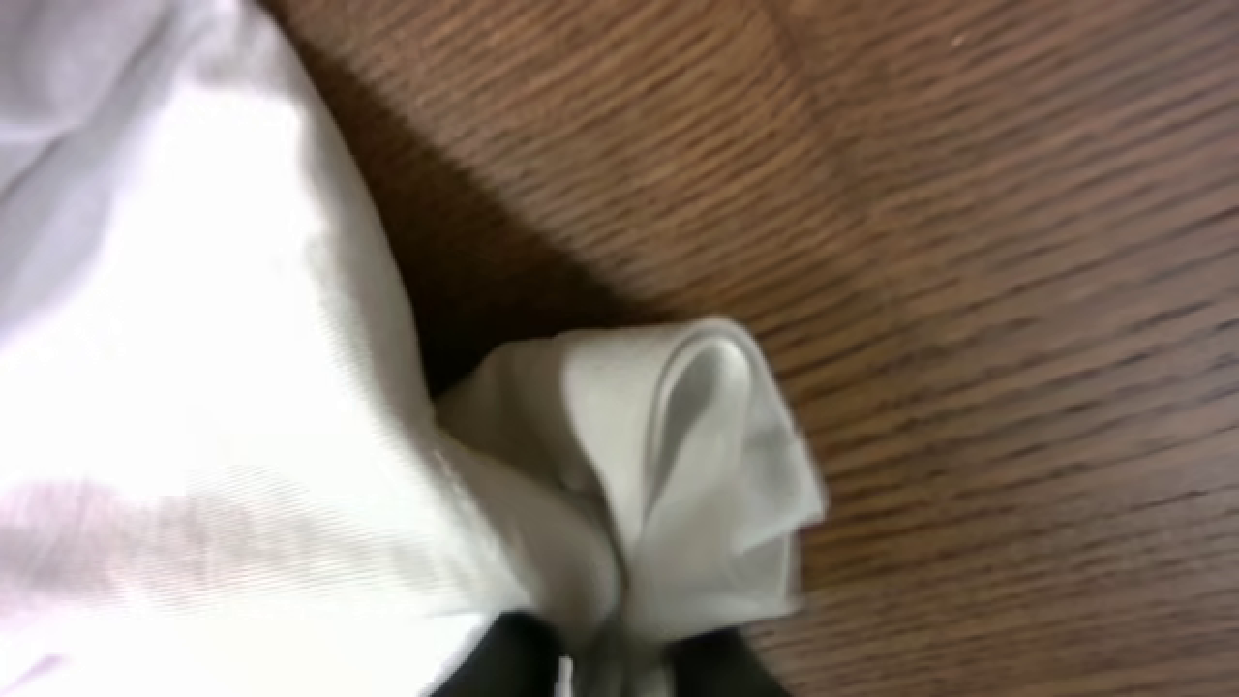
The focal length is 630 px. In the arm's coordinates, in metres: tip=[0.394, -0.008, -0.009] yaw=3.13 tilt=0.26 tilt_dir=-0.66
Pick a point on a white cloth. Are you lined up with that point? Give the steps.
White cloth: at (268, 543)
Going straight down, the gripper lands at: (612, 576)
Error right in the picture ≈ -0.052 m
Error up in the picture ≈ 0.004 m
Picture right, in the arm's axes = (cos(yaw), sin(yaw)) = (cos(3.13), sin(3.13)) = (-1.000, 0.012)
Picture up, in the arm's axes = (-sin(yaw), cos(yaw)) = (-0.012, -1.000)
Move = error right × picture right + error up × picture up = -0.052 × (-1.000, 0.012) + 0.004 × (-0.012, -1.000) = (0.052, -0.005) m
Target = tip + move = (0.394, -0.008) + (0.052, -0.005) = (0.446, -0.013) m
Length of the move = √(0.052² + (-0.005)²) = 0.052 m
Lined up (within 0.02 m)? 0.052 ≥ 0.02, so no
